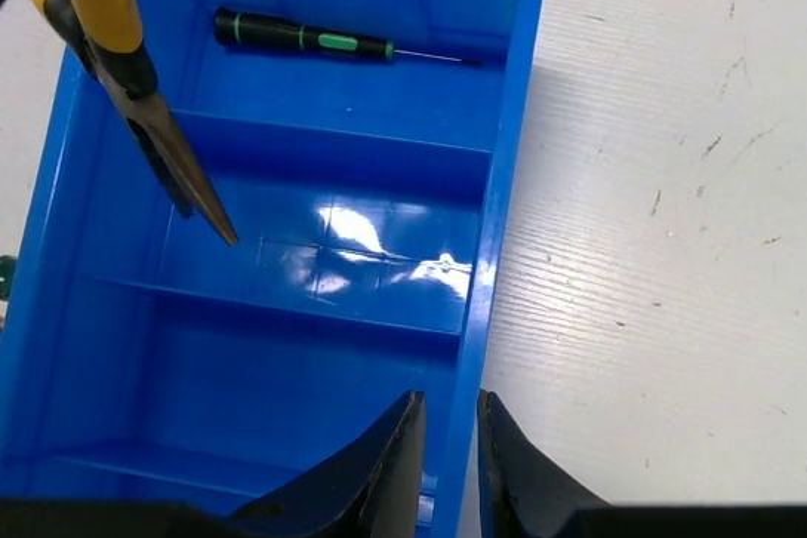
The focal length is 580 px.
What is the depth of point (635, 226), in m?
0.31
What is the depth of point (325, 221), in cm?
31.8
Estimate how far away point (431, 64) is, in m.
0.32
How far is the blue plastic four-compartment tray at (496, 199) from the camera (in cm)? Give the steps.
Real size ≈ 19.8 cm
Edge pixels: (19, 259), (486, 333)
Apparent size = √((486 - 19)² + (333 - 259)²) = 473 px
Depth = focal length · real size / apparent size = 580 · 19.8 / 473 = 24.3 cm
